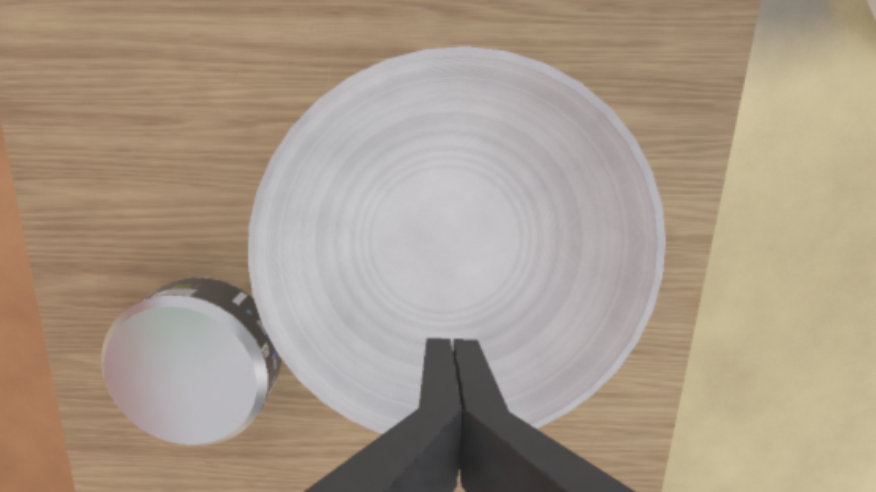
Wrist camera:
Are you pointing at the bowl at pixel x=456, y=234 closely enough that the miss is under 3 cm? True or false?
Answer: true
how much distance between gripper fingers and the can
Use cm. No need to be exact.
Answer: 16 cm
Tell me the gap between the fingertips and the spot at pixel x=568, y=122. Use cm. No need to be exact.
Answer: 13 cm
How far does the spot at pixel x=677, y=293 sit to either side of the jaws in cm? No need to be exact.
Answer: right by 13 cm
From the fingertips, how far forward (along the gripper axis) is the bowl in cm? No need to be exact.
Answer: 13 cm
